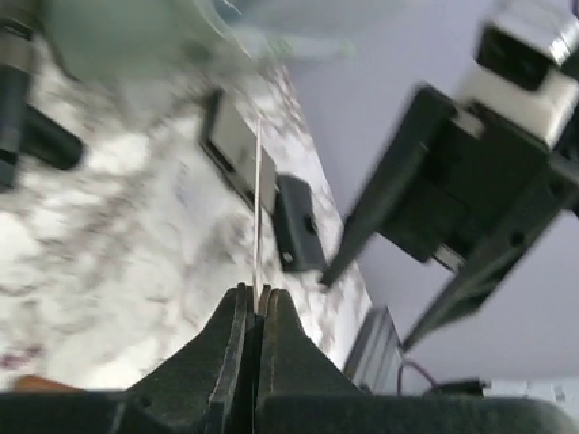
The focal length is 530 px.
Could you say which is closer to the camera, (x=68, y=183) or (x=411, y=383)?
(x=68, y=183)

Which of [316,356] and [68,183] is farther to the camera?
[68,183]

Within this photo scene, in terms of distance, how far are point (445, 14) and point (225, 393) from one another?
733mm

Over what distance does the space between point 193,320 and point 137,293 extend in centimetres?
5.8

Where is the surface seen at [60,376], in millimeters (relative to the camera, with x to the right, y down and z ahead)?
(-113, 78, 257)

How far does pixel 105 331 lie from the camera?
29.3 centimetres

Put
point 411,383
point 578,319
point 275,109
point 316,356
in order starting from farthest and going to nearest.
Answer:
point 411,383, point 578,319, point 275,109, point 316,356

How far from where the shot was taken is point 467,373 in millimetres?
819

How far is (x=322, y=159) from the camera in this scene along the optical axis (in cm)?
80.6

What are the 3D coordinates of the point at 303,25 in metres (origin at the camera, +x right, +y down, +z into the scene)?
(0.010, -0.136, 0.381)

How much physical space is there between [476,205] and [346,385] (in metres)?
0.249

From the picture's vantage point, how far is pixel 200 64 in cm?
47.4

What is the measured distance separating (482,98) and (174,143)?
0.235 metres

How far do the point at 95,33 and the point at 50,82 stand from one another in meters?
0.040

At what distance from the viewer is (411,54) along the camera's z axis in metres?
0.738

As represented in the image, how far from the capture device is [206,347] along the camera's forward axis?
0.317 ft

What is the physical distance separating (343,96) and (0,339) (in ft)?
2.055

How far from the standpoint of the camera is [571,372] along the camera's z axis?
770mm

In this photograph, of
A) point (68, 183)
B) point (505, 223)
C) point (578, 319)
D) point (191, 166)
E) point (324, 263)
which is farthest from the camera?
point (578, 319)

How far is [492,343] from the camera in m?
0.796

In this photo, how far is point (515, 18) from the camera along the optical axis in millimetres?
265

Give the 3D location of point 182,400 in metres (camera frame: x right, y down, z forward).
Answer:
(-0.015, 0.025, 0.072)

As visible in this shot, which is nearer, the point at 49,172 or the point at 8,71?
the point at 8,71
